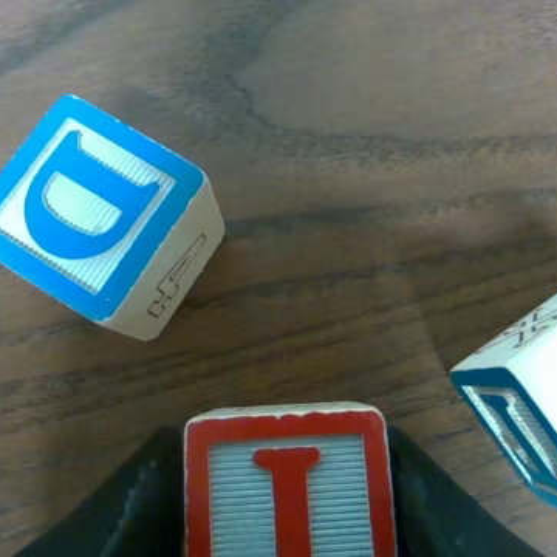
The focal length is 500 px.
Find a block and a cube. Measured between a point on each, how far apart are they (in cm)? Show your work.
Block: pixel (93, 217), depth ≈ 7.9 cm
Cube: pixel (287, 463), depth ≈ 7.2 cm
Gap across the image ≈ 4.7 cm
Depth gap = 7.9 - 7.2 = 0.7 cm
Total distance = sqrt(gap across the image^2 + depth gap^2) = sqrt(4.7^2 + 0.7^2) = 4.8 cm
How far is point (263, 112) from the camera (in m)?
0.117
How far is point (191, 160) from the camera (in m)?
0.114
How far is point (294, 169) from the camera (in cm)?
11.4
